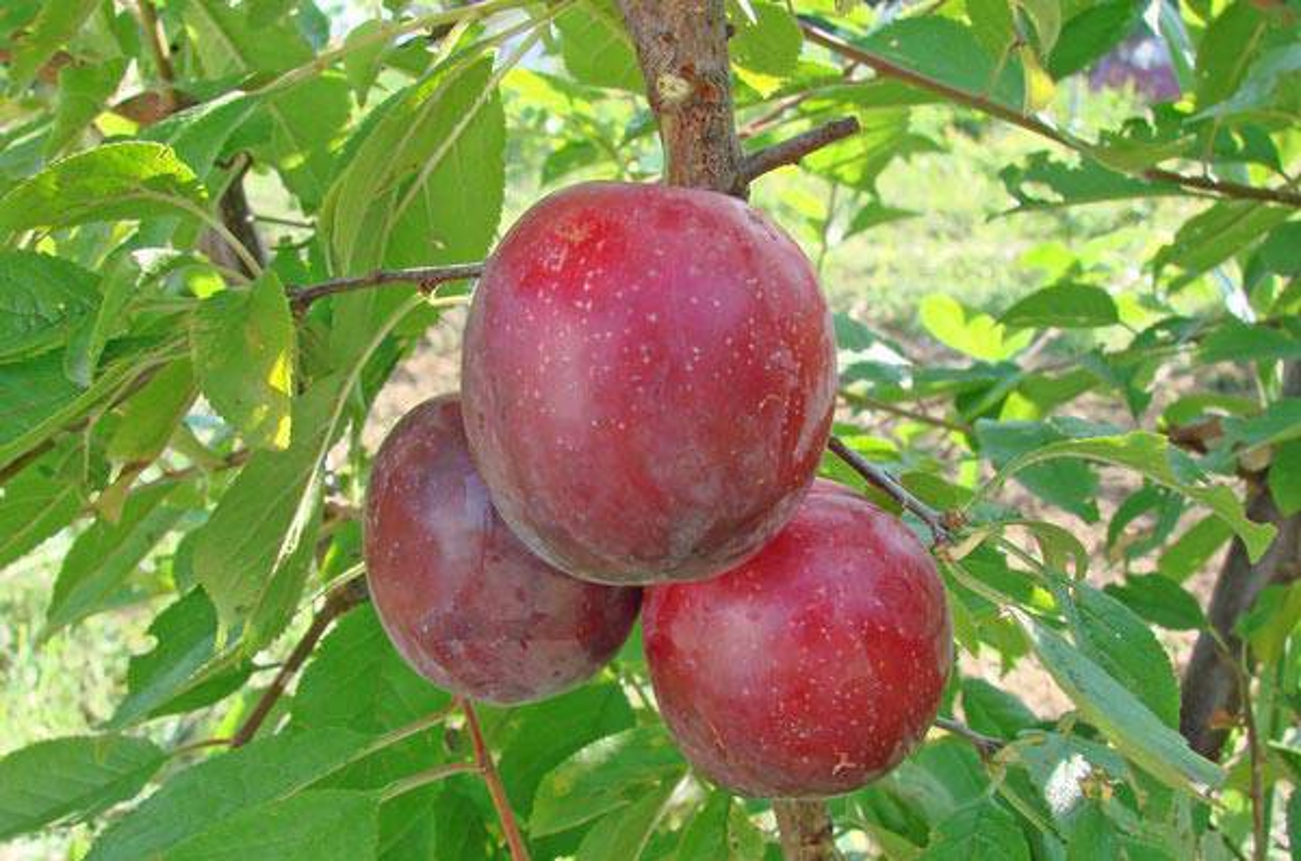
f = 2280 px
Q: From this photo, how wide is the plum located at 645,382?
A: 0.054 meters.
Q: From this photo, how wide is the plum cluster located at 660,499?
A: 0.091 meters.
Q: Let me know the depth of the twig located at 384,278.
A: 0.370 meters.
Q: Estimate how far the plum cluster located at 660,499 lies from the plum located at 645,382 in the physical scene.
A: 0.017 meters.
